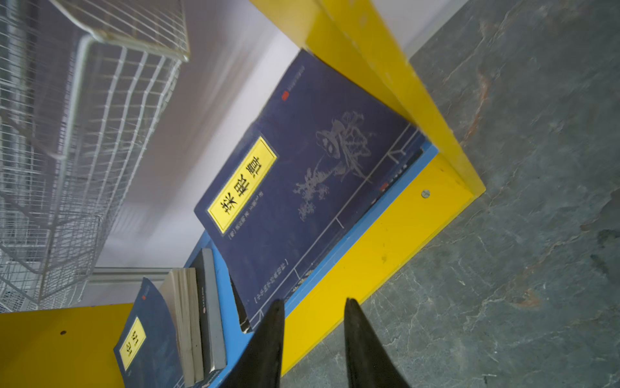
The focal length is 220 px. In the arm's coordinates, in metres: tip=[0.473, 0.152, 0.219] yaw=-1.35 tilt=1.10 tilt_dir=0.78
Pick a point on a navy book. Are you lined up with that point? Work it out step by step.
Navy book: at (325, 148)
Going straight down, the gripper lands at: (451, 292)
Gap right in the image ≈ -0.015 m
Gap up in the image ≈ 0.095 m
Image right, in the arm's axes = (cos(yaw), sin(yaw)) = (cos(-1.35), sin(-1.35)) = (0.219, -0.976)
Image up, in the arm's axes = (-sin(yaw), cos(yaw)) = (0.976, 0.219)
Move = gap right × image right + gap up × image up = -0.015 × (0.219, -0.976) + 0.095 × (0.976, 0.219) = (0.089, 0.035) m
New position = tip + move = (0.473, 0.152) + (0.089, 0.035) = (0.562, 0.187) m
Distance to move = √(0.089² + 0.035²) = 0.096 m
Lined up (within 0.02 m)? 0.096 ≥ 0.02, so no
